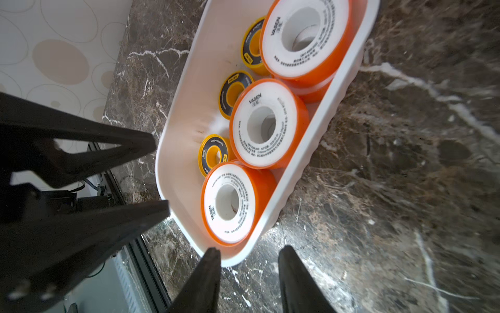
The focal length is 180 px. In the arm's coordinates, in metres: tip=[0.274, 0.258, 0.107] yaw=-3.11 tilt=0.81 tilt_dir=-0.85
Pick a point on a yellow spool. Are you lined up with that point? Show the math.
Yellow spool: at (250, 44)
Where the gripper would land if lowered straight down: (303, 221)
Offset right in the picture ≈ -0.047 m
Offset up in the picture ≈ 0.183 m
Picture right, in the arm's axes = (cos(yaw), sin(yaw)) = (cos(-3.11), sin(-3.11)) = (-1.000, -0.032)
Picture up, in the arm's axes = (-sin(yaw), cos(yaw)) = (0.032, -1.000)
Move = offset right · picture right + offset up · picture up = -0.047 · (-1.000, -0.032) + 0.183 · (0.032, -1.000) = (0.053, -0.181) m
Target = tip + move = (0.274, 0.258) + (0.053, -0.181) = (0.327, 0.077) m
Length of the move = √(0.053² + (-0.181)²) = 0.189 m
Lined up (within 0.02 m)? 0.189 ≥ 0.02, so no
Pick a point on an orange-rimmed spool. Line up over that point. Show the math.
Orange-rimmed spool: at (306, 36)
Where the gripper would land if lowered straight down: (303, 221)
Offset right in the picture ≈ 0.021 m
Offset up in the picture ≈ 0.146 m
Picture right, in the arm's axes = (cos(yaw), sin(yaw)) = (cos(-3.11), sin(-3.11)) = (-1.000, -0.032)
Picture up, in the arm's axes = (-sin(yaw), cos(yaw)) = (0.032, -1.000)
Move = offset right · picture right + offset up · picture up = 0.021 · (-1.000, -0.032) + 0.146 · (0.032, -1.000) = (-0.016, -0.147) m
Target = tip + move = (0.274, 0.258) + (-0.016, -0.147) = (0.258, 0.111) m
Length of the move = √((-0.016)² + (-0.147)²) = 0.148 m
Lined up already (within 0.02 m)? 0.148 ≥ 0.02, so no
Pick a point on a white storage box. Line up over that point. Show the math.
White storage box: at (195, 120)
Where the gripper would land if lowered straight down: (303, 221)
Offset right in the picture ≈ -0.128 m
Offset up in the picture ≈ 0.110 m
Picture right, in the arm's axes = (cos(yaw), sin(yaw)) = (cos(-3.11), sin(-3.11)) = (-1.000, -0.032)
Picture up, in the arm's axes = (-sin(yaw), cos(yaw)) = (0.032, -1.000)
Move = offset right · picture right + offset up · picture up = -0.128 · (-1.000, -0.032) + 0.110 · (0.032, -1.000) = (0.132, -0.106) m
Target = tip + move = (0.274, 0.258) + (0.132, -0.106) = (0.406, 0.152) m
Length of the move = √(0.132² + (-0.106)²) = 0.169 m
Lined up already (within 0.02 m)? 0.169 ≥ 0.02, so no
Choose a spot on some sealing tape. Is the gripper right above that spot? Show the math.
Sealing tape: at (269, 119)
Where the gripper would land if lowered straight down: (303, 221)
Offset right in the picture ≈ -0.013 m
Offset up in the picture ≈ 0.087 m
Picture right, in the arm's axes = (cos(yaw), sin(yaw)) = (cos(-3.11), sin(-3.11)) = (-1.000, -0.032)
Picture up, in the arm's axes = (-sin(yaw), cos(yaw)) = (0.032, -1.000)
Move = offset right · picture right + offset up · picture up = -0.013 · (-1.000, -0.032) + 0.087 · (0.032, -1.000) = (0.016, -0.087) m
Target = tip + move = (0.274, 0.258) + (0.016, -0.087) = (0.290, 0.171) m
Length of the move = √(0.016² + (-0.087)²) = 0.088 m
Lined up (within 0.02 m)? 0.088 ≥ 0.02, so no
